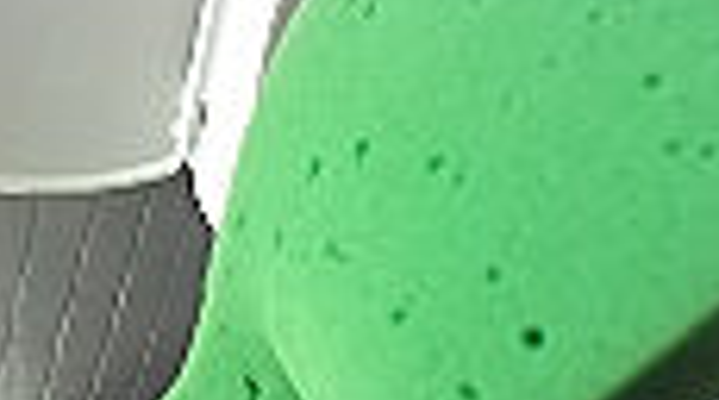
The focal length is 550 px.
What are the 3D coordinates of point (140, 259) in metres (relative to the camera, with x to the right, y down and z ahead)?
(-0.373, 0.101, 0.893)

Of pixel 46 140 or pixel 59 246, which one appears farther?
pixel 59 246

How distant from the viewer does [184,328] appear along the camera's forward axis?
3.260 ft

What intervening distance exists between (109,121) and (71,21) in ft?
0.313

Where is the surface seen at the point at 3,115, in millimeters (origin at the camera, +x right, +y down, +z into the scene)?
(-317, -76, 456)

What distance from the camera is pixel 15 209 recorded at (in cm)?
74.5

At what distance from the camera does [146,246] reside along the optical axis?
891 millimetres

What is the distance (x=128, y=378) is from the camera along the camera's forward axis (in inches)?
38.27

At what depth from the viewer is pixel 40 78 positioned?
472mm

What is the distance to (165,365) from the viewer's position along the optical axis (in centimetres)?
100.6

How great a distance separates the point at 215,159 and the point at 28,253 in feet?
1.577

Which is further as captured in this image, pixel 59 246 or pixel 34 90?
pixel 59 246

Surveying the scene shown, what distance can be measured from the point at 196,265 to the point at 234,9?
0.566m

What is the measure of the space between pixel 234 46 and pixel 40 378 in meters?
0.719

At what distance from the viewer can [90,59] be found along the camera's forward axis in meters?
0.494

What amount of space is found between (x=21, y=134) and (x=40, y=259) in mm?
410

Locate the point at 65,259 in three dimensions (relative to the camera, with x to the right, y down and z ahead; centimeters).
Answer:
(-46.7, 9.4, 81.8)

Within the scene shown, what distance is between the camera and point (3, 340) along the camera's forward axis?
2.633 ft

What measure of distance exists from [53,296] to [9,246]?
11.5 centimetres

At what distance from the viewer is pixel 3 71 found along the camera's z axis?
455 millimetres
